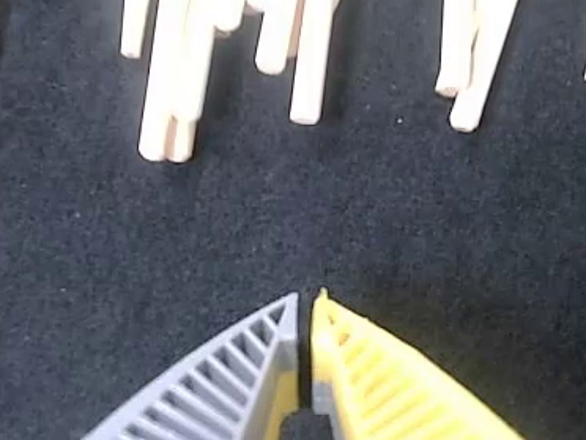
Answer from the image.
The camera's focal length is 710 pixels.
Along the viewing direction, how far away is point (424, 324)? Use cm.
14.2
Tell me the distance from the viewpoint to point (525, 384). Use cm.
13.8
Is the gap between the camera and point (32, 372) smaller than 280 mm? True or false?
True.
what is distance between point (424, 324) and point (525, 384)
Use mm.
22
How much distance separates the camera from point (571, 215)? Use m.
0.141
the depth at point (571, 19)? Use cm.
14.5
